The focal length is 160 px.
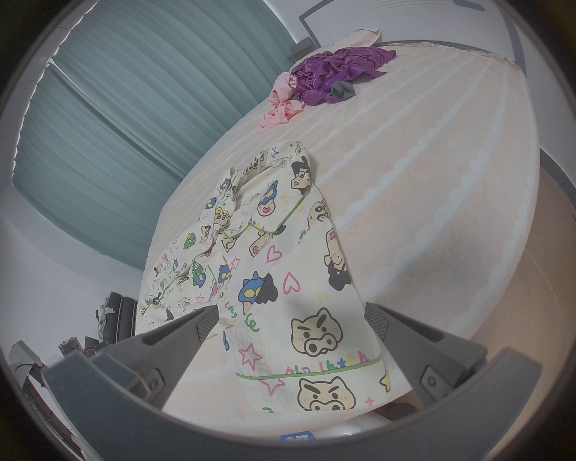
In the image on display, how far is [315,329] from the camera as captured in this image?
0.126 m

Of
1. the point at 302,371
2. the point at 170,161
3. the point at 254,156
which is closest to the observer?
the point at 302,371

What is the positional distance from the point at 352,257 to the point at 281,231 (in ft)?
0.296

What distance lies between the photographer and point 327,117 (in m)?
0.302

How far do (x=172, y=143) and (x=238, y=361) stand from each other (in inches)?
67.09

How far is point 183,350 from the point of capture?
0.051 meters

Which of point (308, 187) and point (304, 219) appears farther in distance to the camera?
point (308, 187)

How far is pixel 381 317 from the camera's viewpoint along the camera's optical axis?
0.071m

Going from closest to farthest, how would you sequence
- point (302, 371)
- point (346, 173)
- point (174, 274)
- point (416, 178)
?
1. point (302, 371)
2. point (416, 178)
3. point (346, 173)
4. point (174, 274)

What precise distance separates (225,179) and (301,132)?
235 mm

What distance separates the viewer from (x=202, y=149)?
1288 mm

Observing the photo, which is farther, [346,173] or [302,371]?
[346,173]

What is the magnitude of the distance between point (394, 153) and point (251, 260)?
0.238 metres

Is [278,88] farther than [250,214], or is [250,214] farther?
[278,88]

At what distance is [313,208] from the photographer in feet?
0.603

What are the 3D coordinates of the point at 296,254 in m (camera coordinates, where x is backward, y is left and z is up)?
(-0.170, -0.009, -0.026)

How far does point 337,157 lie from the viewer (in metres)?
0.225

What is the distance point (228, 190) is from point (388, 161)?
0.339 metres

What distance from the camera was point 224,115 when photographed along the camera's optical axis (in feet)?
3.882

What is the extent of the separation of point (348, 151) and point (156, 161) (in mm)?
1747

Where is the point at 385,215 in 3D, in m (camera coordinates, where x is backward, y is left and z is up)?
(-0.145, -0.102, 0.016)

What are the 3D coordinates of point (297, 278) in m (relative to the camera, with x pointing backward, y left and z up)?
(-0.158, -0.010, -0.050)

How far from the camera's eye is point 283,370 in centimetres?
11.6
